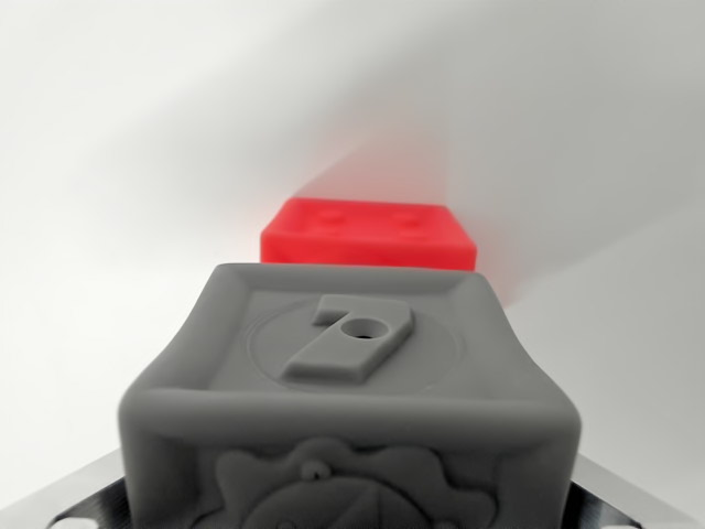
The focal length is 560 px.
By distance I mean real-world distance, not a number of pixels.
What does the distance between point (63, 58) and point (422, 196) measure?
12.0cm

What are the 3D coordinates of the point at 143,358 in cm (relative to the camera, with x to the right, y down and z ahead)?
(-7.9, 3.4, 20.4)

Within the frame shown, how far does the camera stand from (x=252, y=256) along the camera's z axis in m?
0.192

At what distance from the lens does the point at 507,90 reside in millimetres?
176

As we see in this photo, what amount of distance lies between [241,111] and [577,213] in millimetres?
115

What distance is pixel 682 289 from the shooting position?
19.5cm

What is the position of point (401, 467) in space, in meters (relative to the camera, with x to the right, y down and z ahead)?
(0.005, 0.026, 0.071)

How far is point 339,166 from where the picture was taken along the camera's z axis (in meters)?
0.183

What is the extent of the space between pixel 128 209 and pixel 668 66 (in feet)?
0.586

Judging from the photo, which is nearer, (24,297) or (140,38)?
(140,38)

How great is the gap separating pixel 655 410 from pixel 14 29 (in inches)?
9.97

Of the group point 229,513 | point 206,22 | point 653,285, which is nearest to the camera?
point 229,513

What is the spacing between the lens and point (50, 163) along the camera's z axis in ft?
0.602

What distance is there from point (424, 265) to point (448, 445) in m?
0.073

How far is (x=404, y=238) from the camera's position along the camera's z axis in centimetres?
14.5

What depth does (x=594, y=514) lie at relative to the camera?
3.28 inches

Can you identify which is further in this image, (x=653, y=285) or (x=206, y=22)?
(x=653, y=285)

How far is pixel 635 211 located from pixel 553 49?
60 millimetres

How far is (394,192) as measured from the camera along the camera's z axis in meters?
0.186

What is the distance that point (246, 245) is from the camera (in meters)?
0.191

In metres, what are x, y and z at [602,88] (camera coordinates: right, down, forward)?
(0.075, -0.056, 0.176)

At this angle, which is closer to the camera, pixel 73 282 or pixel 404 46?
pixel 404 46

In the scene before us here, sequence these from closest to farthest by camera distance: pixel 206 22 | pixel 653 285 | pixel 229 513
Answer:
pixel 229 513 → pixel 206 22 → pixel 653 285
